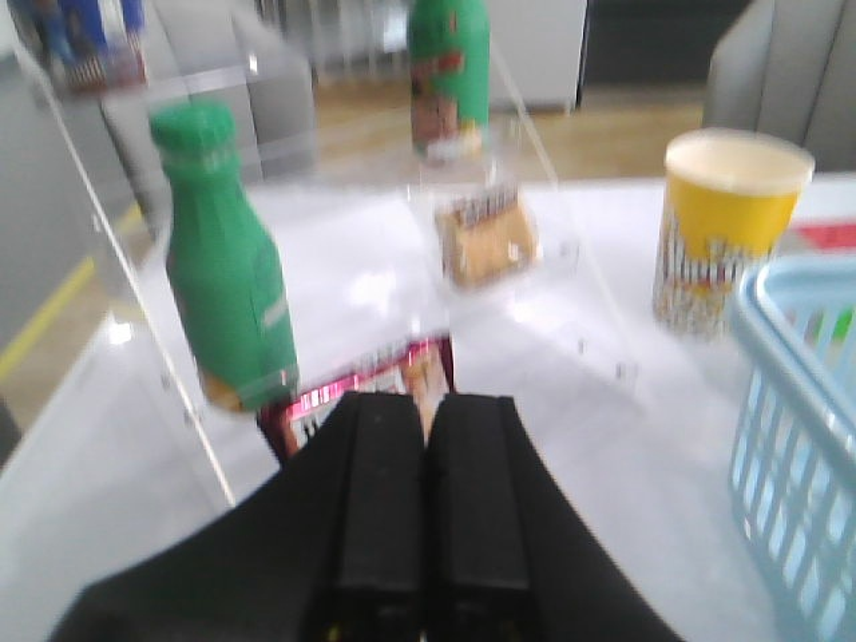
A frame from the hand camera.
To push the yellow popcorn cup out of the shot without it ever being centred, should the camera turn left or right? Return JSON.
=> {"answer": "left"}
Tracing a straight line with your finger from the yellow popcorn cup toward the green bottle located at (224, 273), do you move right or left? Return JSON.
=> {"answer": "left"}
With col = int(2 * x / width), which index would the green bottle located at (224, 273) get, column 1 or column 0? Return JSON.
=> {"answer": "column 0"}
